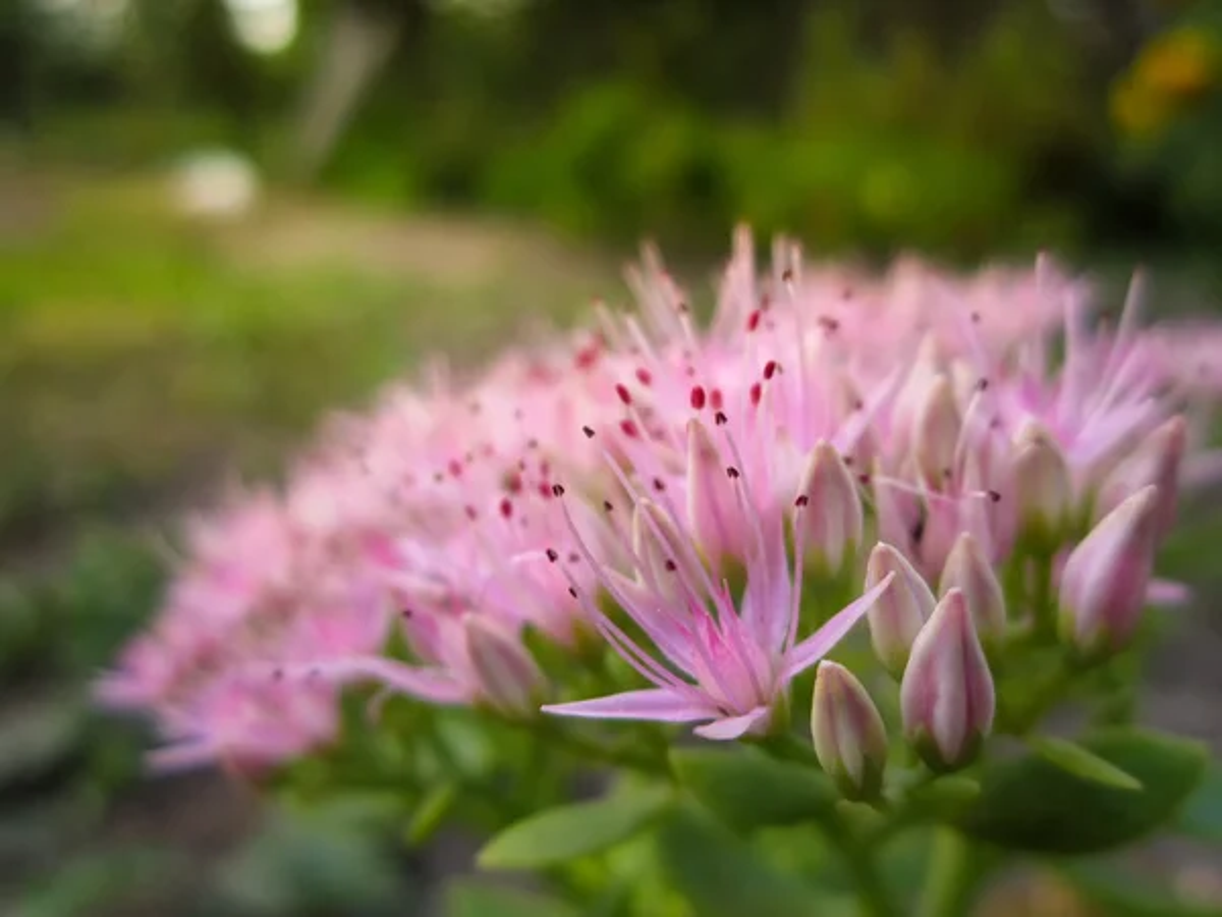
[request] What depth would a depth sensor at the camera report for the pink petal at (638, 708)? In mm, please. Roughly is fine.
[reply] 72mm
